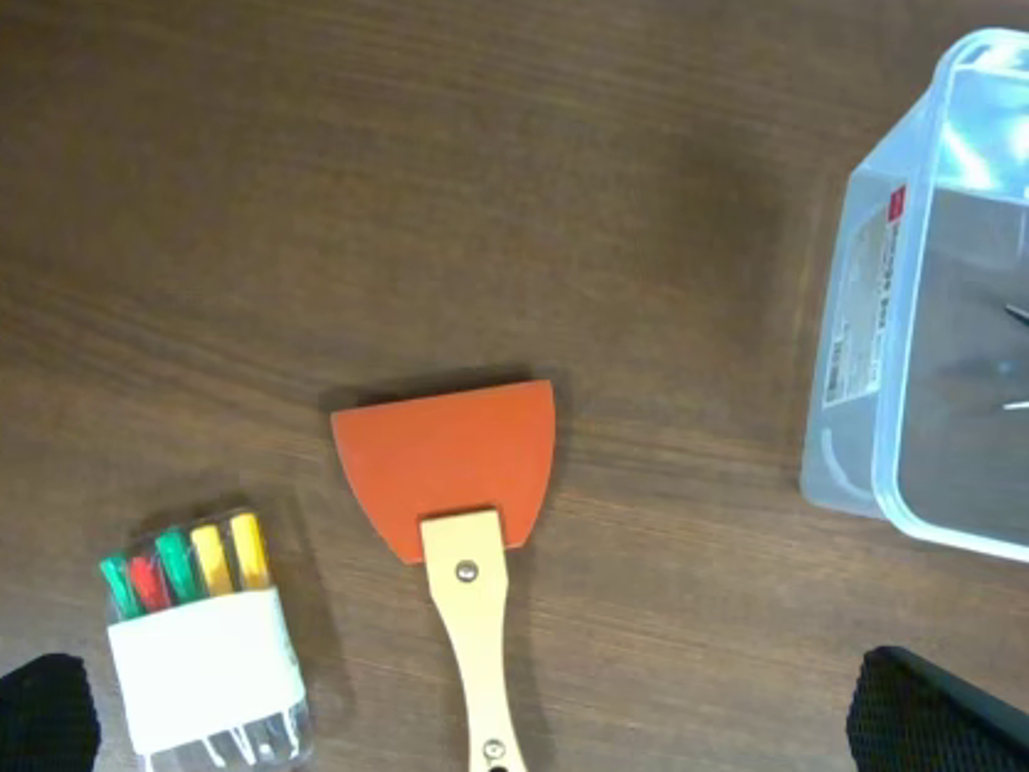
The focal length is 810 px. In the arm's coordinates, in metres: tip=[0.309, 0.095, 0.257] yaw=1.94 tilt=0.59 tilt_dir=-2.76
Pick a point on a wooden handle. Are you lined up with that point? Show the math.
Wooden handle: at (462, 541)
Where the gripper would land: (480, 569)
Error right in the image: about -0.008 m
Error up in the image: about 0.012 m
Image right, in the arm's axes = (cos(yaw), sin(yaw)) = (cos(1.94), sin(1.94)) = (-0.361, 0.933)
Image up, in the arm's axes = (-sin(yaw), cos(yaw)) = (-0.933, -0.361)
Move = error right * image right + error up * image up = -0.008 * (-0.361, 0.933) + 0.012 * (-0.933, -0.361) = (-0.008, -0.012) m
New position = tip + move = (0.309, 0.095) + (-0.008, -0.012) = (0.301, 0.083) m
Distance to move = sqrt((-0.008)^2 + (-0.012)^2) = 0.014 m
Lined up (within 0.02 m)? 0.014 < 0.02, so yes
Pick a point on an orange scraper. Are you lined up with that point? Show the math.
Orange scraper: at (445, 457)
Where the gripper would land: (480, 569)
Error right in the image: about -0.017 m
Error up in the image: about 0.048 m
Image right, in the arm's axes = (cos(yaw), sin(yaw)) = (cos(1.94), sin(1.94)) = (-0.361, 0.933)
Image up, in the arm's axes = (-sin(yaw), cos(yaw)) = (-0.933, -0.361)
Move = error right * image right + error up * image up = -0.017 * (-0.361, 0.933) + 0.048 * (-0.933, -0.361) = (-0.039, -0.033) m
New position = tip + move = (0.309, 0.095) + (-0.039, -0.033) = (0.270, 0.062) m
Distance to move = sqrt((-0.039)^2 + (-0.033)^2) = 0.051 m
Lined up (within 0.02 m)? 0.051 >= 0.02, so no
